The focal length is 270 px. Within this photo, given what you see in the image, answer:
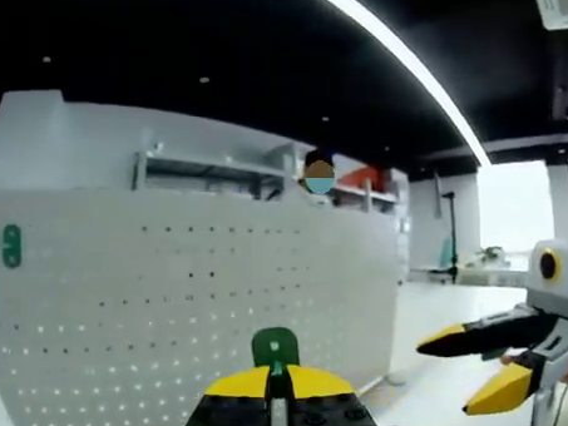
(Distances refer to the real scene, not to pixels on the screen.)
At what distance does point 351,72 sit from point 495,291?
2.346 meters

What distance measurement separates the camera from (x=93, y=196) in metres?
0.219

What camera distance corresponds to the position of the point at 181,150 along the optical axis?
267.0cm

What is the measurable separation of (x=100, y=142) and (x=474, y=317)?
10.276 feet

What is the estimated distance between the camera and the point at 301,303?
0.366 m

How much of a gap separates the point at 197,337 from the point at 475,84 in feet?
12.698

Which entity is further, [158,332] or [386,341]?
[386,341]

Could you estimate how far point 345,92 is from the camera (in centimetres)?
274.0

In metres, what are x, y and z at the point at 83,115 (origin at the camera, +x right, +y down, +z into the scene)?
(-1.996, -1.060, 2.006)

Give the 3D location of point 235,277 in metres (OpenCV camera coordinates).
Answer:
(-0.059, 0.077, 0.308)

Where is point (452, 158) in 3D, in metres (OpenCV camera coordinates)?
(3.565, -1.252, 4.788)

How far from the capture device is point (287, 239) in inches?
14.22

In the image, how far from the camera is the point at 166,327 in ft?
0.821

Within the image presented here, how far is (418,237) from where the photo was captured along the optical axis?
16.131ft

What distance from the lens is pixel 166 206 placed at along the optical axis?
267mm

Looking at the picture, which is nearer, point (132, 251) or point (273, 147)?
point (132, 251)

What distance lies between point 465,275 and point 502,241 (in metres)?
2.512

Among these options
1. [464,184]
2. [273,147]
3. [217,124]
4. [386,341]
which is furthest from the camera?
[464,184]

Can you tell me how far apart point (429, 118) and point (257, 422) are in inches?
162.68

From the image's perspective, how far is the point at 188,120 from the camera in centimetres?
273.6

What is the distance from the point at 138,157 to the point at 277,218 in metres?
2.566

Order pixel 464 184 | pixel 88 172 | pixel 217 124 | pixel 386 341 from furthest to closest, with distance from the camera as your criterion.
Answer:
pixel 464 184, pixel 217 124, pixel 88 172, pixel 386 341

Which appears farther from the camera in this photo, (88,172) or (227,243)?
(88,172)
